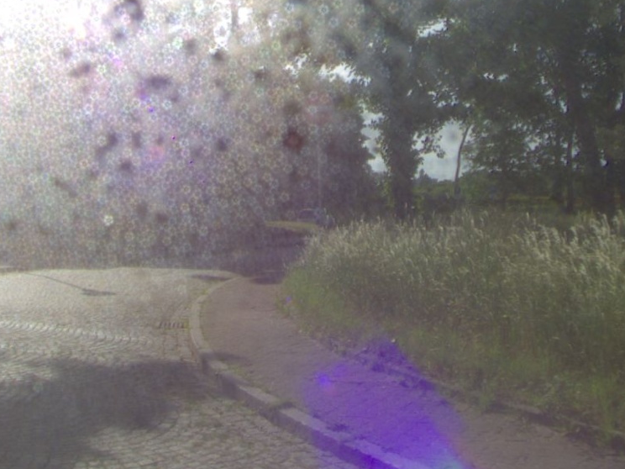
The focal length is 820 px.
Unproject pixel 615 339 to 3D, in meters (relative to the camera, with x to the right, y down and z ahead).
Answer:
(2.17, 0.73, 6.27)

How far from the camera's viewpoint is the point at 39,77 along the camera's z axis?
1647 inches

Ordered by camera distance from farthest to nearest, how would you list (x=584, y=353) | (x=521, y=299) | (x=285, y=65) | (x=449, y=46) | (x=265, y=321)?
(x=285, y=65) > (x=449, y=46) > (x=265, y=321) > (x=521, y=299) > (x=584, y=353)

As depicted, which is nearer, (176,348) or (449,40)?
(176,348)

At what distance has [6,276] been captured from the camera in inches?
701

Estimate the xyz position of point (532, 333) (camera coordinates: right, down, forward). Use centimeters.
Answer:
(170, 74, 674)

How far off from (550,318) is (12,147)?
37.7 metres

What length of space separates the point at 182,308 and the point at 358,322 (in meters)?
4.90

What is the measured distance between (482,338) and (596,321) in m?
1.16

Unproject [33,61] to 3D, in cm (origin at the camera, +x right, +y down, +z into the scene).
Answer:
(-1452, -862, 4142)

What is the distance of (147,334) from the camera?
10.4 m

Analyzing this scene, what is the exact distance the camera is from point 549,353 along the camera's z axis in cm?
653

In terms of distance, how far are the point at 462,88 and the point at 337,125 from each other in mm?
5531

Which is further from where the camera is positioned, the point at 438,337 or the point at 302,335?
the point at 302,335

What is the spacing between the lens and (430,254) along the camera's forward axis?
405 inches

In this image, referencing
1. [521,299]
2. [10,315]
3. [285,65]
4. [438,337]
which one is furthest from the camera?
[285,65]

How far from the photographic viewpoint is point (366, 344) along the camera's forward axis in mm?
8212

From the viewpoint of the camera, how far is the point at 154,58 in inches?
2021

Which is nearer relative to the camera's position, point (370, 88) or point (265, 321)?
point (265, 321)

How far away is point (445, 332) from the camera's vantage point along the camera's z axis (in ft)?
25.7

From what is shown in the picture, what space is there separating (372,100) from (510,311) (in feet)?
48.9

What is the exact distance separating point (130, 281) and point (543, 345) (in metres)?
11.7

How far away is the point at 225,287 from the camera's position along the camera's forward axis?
607 inches
